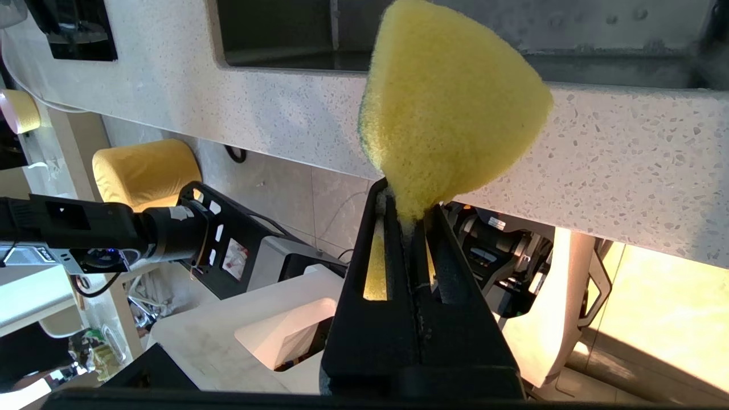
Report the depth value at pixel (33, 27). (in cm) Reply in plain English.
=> Roughly 80.2 cm from the viewpoint.
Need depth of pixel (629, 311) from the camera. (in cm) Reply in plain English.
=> Roughly 105.3 cm.
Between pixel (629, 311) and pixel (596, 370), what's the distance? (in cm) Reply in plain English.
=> It's about 23.6 cm.
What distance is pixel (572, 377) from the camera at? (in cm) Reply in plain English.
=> About 116.9 cm.
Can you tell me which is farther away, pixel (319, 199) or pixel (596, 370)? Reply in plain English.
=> The farther one is pixel (319, 199).
